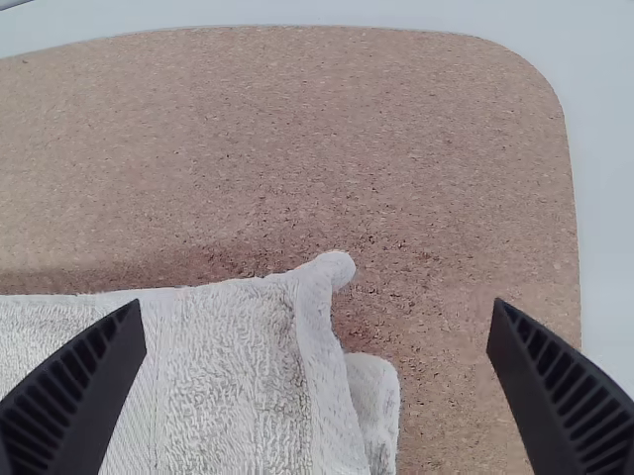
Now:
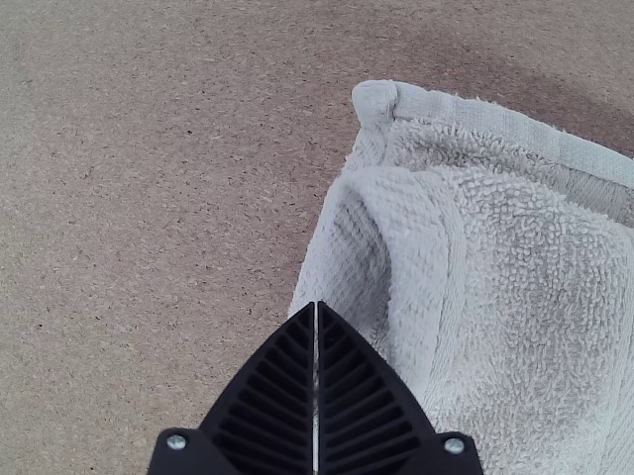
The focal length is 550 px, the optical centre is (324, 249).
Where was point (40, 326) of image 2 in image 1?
out of view
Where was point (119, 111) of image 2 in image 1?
out of view
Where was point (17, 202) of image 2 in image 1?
out of view
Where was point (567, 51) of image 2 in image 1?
[160, 134]
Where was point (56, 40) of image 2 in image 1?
out of view
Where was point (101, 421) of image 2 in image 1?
out of view
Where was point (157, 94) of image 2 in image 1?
out of view
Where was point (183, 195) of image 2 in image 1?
out of view
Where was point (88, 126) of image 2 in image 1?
out of view
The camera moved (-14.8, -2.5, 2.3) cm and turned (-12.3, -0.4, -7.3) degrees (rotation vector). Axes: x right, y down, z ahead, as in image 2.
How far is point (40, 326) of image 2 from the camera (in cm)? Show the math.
In image 1: out of view, so can't triangulate
Depth ≈ 17.1 cm
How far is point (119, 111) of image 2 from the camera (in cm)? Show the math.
In image 1: out of view, so can't triangulate
Depth ≈ 18.0 cm
